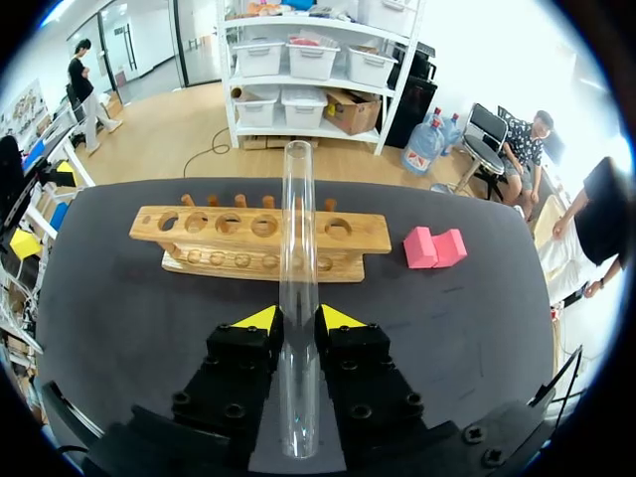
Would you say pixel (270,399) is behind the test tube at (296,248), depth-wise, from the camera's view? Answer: Yes
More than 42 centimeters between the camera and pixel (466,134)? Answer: Yes
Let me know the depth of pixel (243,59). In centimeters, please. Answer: 87.7 centimeters
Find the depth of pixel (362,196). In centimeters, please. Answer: 30.8 centimeters
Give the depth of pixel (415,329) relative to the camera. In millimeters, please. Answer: 208 millimeters
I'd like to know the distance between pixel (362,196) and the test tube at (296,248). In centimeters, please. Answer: 22.6 centimeters
